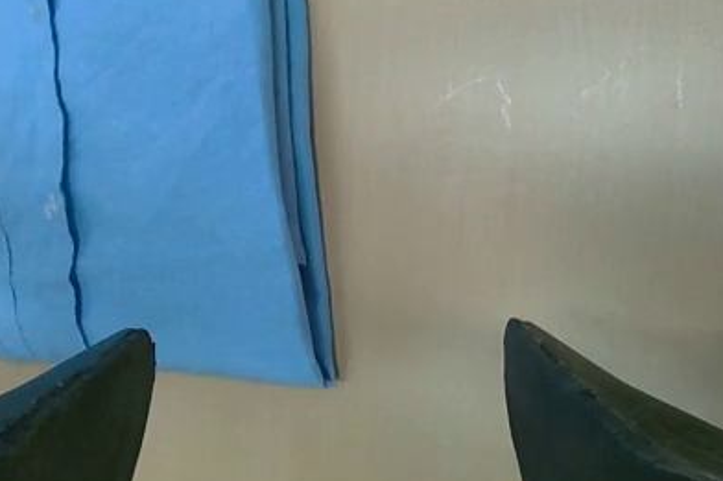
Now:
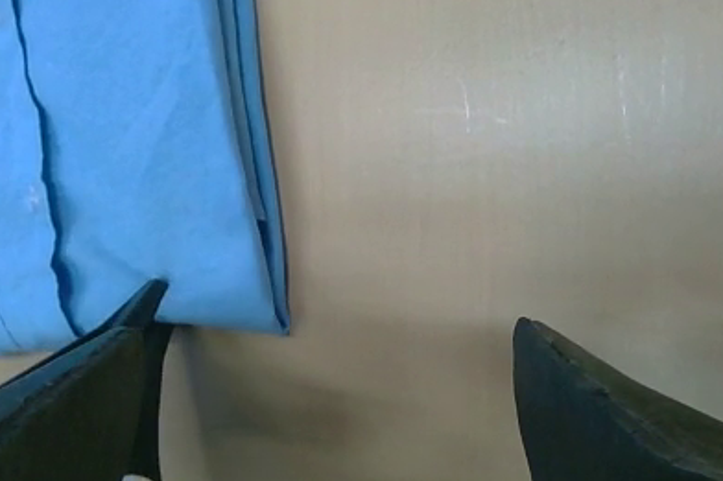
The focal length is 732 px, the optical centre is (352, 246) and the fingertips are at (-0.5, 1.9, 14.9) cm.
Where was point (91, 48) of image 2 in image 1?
[123, 51]
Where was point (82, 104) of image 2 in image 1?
[109, 109]
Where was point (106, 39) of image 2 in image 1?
[139, 42]
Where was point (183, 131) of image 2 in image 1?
[220, 152]
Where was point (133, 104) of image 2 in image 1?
[164, 114]
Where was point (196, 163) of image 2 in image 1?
[231, 187]
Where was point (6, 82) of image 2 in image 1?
[35, 79]
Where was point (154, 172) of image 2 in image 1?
[181, 190]
